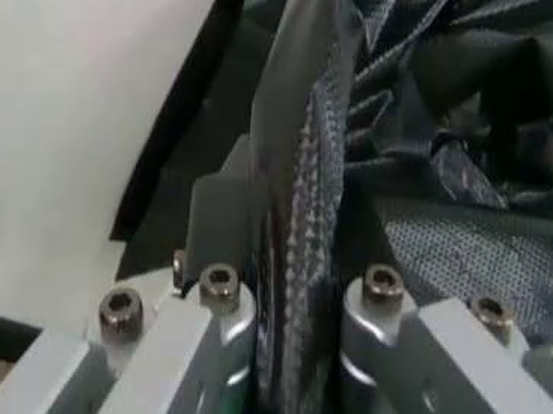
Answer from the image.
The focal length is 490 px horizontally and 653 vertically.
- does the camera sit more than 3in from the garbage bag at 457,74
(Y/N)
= Y
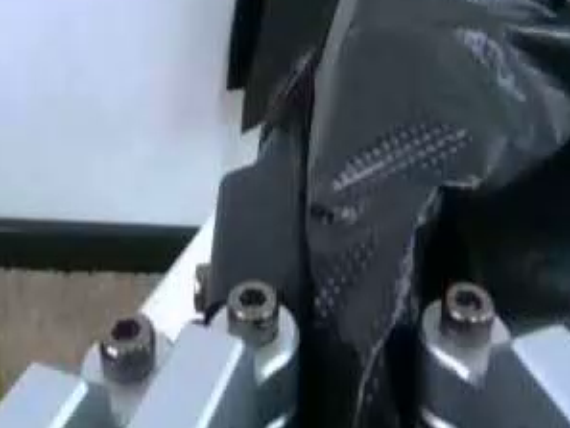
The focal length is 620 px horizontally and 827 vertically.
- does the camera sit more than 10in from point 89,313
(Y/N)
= Y
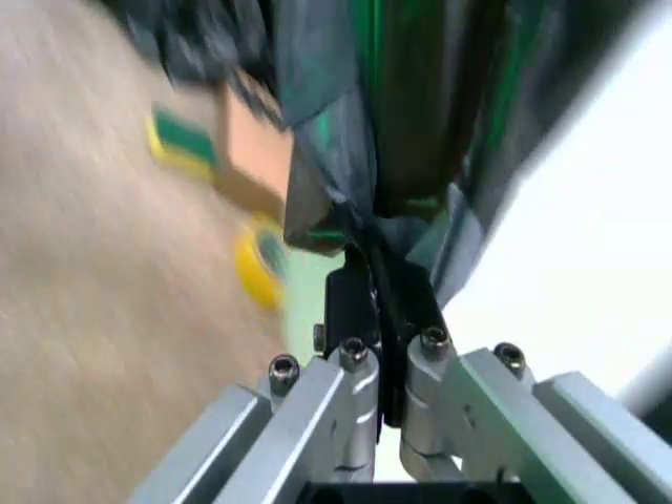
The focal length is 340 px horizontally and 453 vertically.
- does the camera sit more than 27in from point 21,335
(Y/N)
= N
